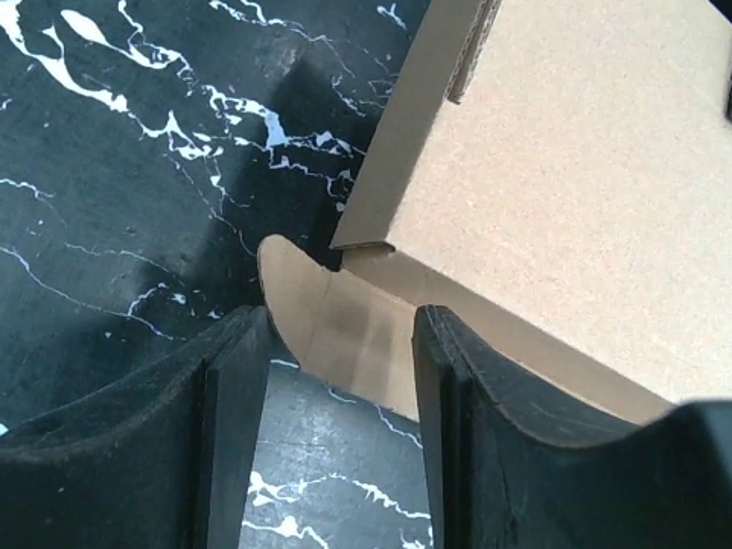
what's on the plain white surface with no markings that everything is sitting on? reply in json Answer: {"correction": "the surface isn't plain white, it's dark with white marble-like veins", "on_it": "a brown box"}
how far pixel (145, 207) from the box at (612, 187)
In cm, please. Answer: 15.0
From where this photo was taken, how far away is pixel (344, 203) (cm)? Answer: 24.1
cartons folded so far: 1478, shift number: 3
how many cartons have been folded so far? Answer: 1478 cartons have been folded so far.
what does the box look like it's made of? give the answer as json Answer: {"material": "cardboard"}
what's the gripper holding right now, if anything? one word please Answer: nothing
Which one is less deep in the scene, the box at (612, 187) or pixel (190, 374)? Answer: pixel (190, 374)
